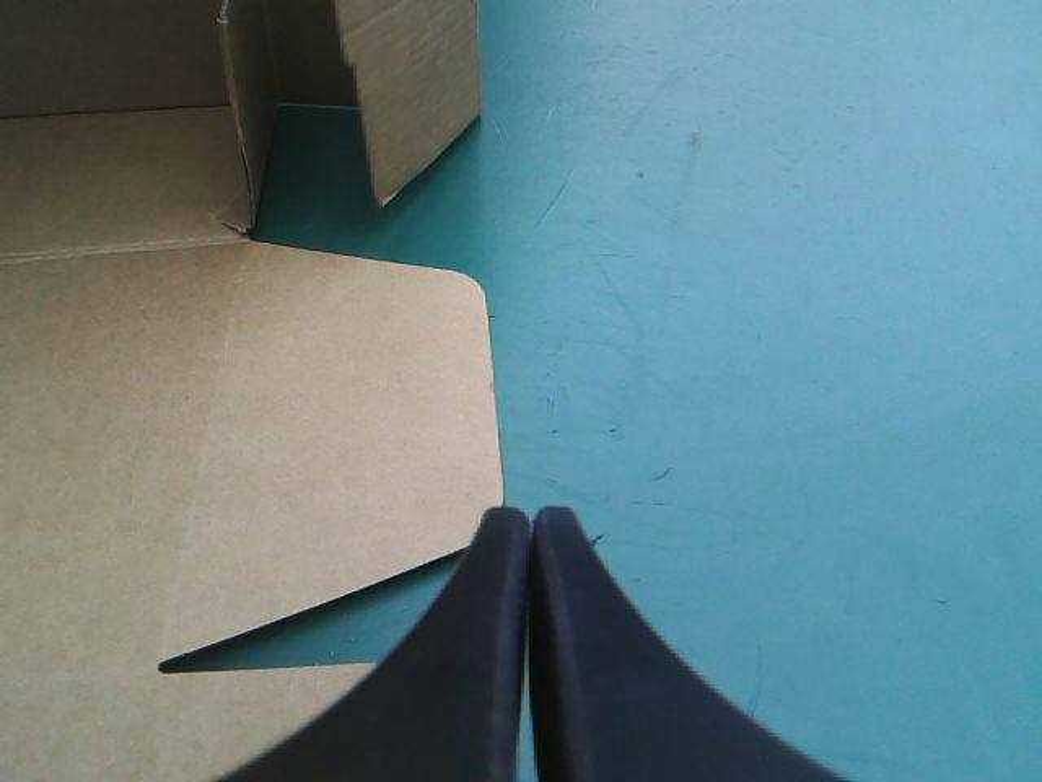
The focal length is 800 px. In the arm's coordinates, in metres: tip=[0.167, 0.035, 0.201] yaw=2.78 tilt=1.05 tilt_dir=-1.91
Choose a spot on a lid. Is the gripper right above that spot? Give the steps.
Lid: at (246, 442)
Going straight down, the gripper lands at: (537, 763)
Gap right in the picture ≈ -0.100 m
Gap up in the picture ≈ 0.098 m
Picture right, in the arm's axes = (cos(yaw), sin(yaw)) = (cos(2.78), sin(2.78)) = (-0.935, 0.354)
Picture up, in the arm's axes = (-sin(yaw), cos(yaw)) = (-0.354, -0.935)
Move = gap right × picture right + gap up × picture up = -0.100 × (-0.935, 0.354) + 0.098 × (-0.354, -0.935) = (0.059, -0.127) m
Target = tip + move = (0.167, 0.035) + (0.059, -0.127) = (0.226, -0.092) m
Distance to move = √(0.059² + (-0.127)²) = 0.140 m
Lined up (within 0.02 m)? 0.140 ≥ 0.02, so no
